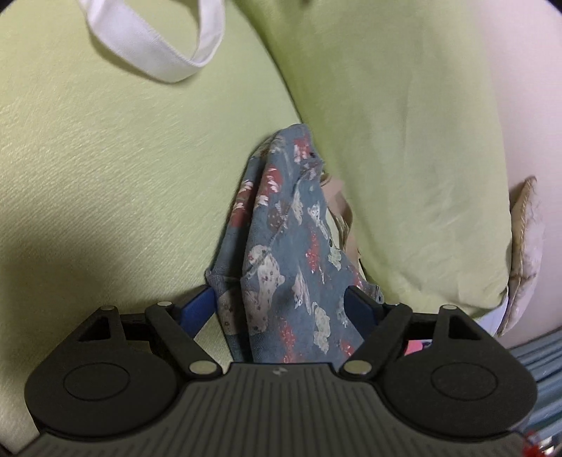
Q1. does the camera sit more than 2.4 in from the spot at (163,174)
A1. Yes.

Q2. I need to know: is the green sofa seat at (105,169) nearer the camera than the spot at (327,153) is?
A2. Yes.

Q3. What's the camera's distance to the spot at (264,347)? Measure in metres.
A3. Its depth is about 0.150 m.

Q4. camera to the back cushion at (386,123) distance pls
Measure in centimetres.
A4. Approximately 40.3 cm.

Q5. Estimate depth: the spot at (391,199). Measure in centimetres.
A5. 46.9 cm.

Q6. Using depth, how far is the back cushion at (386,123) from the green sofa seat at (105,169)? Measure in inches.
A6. About 16.9 in, straight-line.

